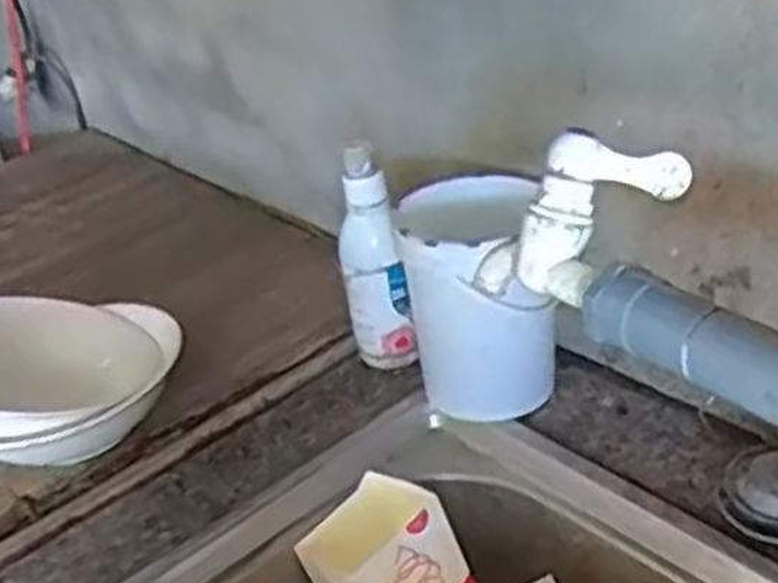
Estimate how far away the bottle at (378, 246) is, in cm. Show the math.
Endpoints: (349, 144), (393, 370)
Real size ≈ 16.7 cm
Size in pixels = √((393 - 349)² + (370 - 144)²) = 230 px
Focal length ≈ 1060 px
Distance from the camera = focal length × real size / size in pixels = 1060 × 16.7 / 230 = 77.0 cm
